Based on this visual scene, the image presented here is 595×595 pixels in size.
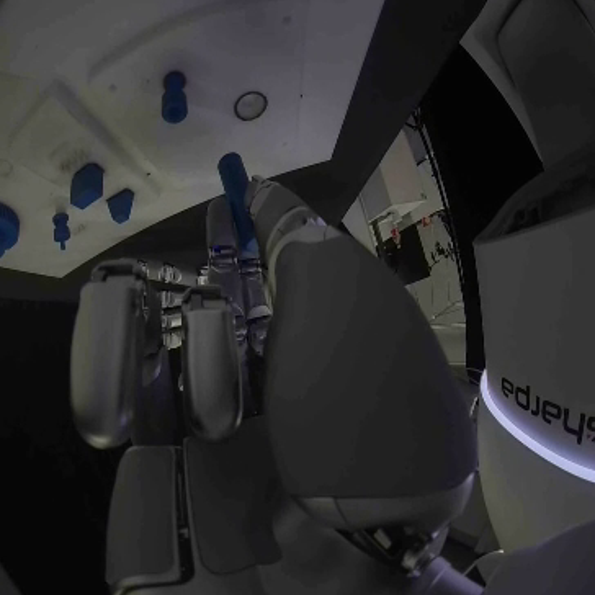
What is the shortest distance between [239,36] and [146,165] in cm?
10.2

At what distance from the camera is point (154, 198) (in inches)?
6.66

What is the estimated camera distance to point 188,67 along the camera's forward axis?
0.255ft

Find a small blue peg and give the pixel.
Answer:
(234, 178)

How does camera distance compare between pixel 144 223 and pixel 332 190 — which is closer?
pixel 144 223

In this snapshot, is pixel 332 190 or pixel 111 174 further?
pixel 332 190

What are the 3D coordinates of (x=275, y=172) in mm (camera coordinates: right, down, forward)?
(-23, -106, 217)

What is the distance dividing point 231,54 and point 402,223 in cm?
178.3

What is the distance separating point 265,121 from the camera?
0.449ft

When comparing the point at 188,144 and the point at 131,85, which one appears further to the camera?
the point at 188,144

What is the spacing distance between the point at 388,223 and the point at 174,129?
1.659 meters

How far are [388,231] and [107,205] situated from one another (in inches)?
67.15

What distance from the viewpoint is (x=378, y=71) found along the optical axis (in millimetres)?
124

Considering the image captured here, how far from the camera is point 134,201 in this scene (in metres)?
0.156

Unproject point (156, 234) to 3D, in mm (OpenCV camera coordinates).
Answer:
(-175, -60, 234)

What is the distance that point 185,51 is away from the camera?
0.227 feet

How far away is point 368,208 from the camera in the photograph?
4.734ft

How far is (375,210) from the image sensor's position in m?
1.416
